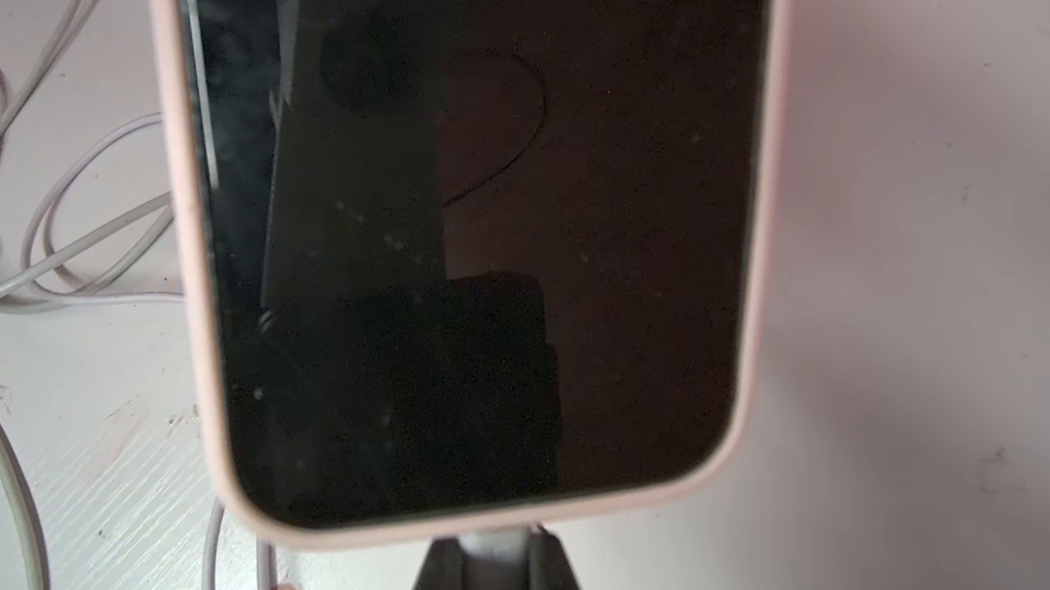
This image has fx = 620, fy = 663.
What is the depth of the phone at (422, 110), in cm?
7.2
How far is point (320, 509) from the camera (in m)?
0.078
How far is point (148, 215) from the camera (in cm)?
30.1
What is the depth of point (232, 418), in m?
0.074
